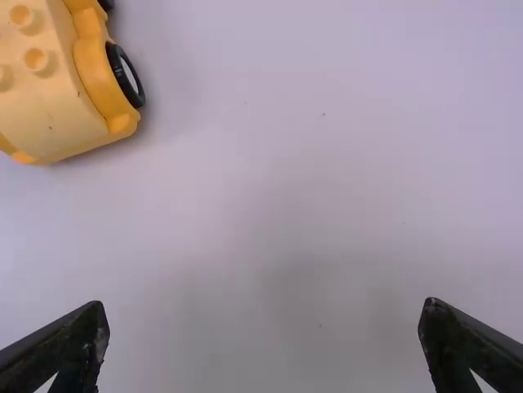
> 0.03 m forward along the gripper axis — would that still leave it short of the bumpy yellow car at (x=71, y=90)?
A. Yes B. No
A.
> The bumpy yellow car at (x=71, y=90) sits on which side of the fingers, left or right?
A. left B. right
A.
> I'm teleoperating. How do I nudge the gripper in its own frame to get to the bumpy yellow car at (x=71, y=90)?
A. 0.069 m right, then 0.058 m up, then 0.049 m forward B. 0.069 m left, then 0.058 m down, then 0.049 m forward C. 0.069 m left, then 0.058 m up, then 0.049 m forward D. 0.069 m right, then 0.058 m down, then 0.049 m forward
C.
